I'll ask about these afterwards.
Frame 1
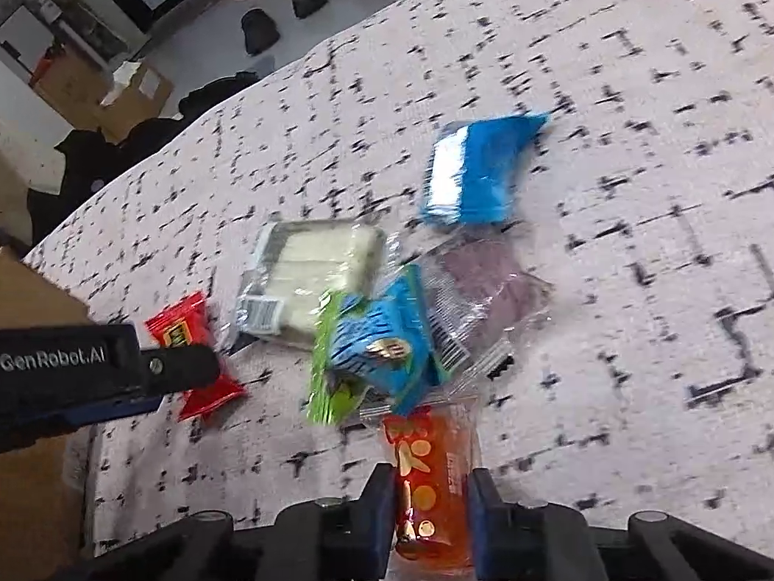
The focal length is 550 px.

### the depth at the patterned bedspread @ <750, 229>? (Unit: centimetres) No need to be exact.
16

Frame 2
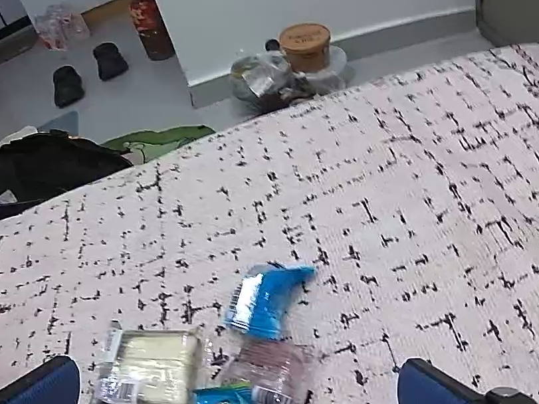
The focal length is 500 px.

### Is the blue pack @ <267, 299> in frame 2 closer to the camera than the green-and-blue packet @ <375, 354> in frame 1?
No

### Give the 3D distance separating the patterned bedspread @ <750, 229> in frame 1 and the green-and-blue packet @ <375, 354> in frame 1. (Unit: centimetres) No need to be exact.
13

